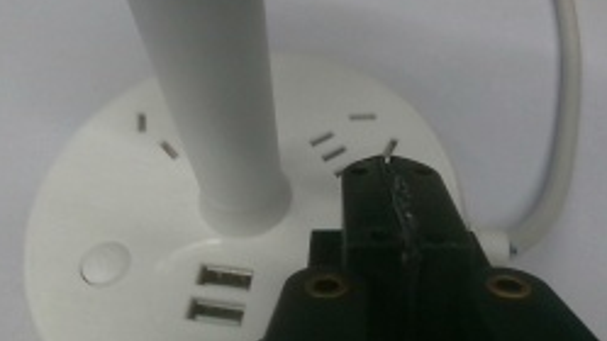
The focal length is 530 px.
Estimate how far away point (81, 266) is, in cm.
13.1
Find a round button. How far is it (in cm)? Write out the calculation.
Location: (108, 264)
Edges: (87, 281), (121, 247)
Span in the image = sqrt((121 - 87)^2 + (281 - 247)^2) = 48 px
True span: about 1.1 cm
Depth = focal length * true span / span in the image = 530 * 1.1 / 48 = 12.1 cm
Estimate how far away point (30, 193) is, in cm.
17.8
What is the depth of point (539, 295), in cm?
7.1
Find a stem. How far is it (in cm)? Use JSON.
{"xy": [196, 42], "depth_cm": 8.8}
